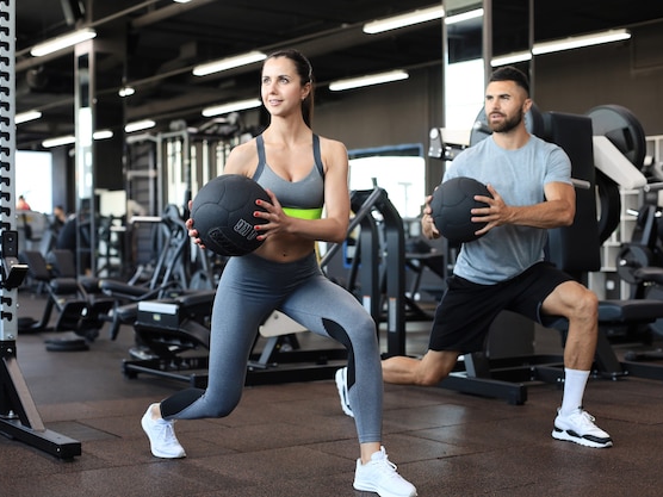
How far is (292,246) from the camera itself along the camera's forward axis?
2.59m

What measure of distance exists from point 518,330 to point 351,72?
32.6 ft

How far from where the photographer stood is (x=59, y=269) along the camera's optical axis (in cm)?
776

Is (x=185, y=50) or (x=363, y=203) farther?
(x=185, y=50)

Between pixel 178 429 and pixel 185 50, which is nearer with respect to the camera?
pixel 178 429

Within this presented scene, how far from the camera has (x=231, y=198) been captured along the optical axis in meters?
2.32

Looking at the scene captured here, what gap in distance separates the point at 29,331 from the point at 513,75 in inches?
212

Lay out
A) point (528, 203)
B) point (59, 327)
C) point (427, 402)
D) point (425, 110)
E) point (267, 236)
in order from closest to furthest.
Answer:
1. point (267, 236)
2. point (528, 203)
3. point (427, 402)
4. point (59, 327)
5. point (425, 110)

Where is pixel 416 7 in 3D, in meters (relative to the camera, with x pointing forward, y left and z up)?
(11.51, -1.06, 2.99)

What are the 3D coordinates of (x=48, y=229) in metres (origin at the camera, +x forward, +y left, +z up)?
(13.77, 4.22, 0.28)

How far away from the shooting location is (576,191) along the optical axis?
4505mm

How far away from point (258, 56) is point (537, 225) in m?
11.4

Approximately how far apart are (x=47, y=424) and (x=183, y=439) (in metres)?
0.67

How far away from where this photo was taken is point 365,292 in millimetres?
5123

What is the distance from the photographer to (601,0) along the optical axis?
34.7 feet

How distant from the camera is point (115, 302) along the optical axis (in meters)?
6.65

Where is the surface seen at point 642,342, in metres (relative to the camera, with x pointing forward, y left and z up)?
(6.92, -2.31, -0.70)

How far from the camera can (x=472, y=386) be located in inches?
174

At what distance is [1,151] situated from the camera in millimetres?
3356

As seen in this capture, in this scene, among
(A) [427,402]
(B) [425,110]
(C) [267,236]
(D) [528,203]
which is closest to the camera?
(C) [267,236]

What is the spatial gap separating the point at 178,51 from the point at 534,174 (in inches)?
472

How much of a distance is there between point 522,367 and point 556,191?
173 cm

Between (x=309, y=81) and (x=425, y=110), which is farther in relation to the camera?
(x=425, y=110)
